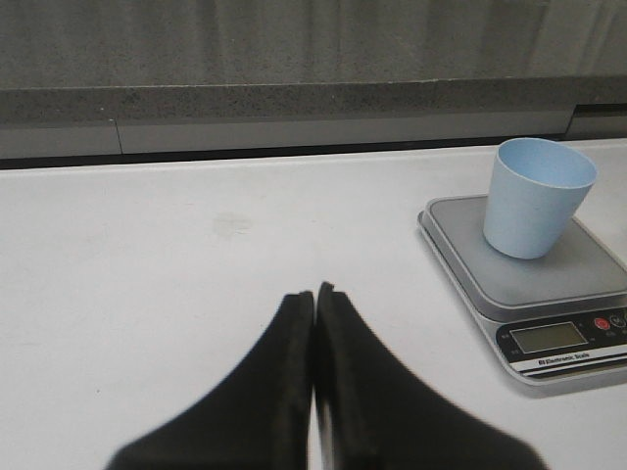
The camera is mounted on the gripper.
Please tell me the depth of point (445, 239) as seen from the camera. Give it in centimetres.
43.6 centimetres
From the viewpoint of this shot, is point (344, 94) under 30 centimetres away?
nope
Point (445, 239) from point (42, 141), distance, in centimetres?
45.3 centimetres
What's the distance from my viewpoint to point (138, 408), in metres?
0.327 metres
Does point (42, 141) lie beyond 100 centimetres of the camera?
nope
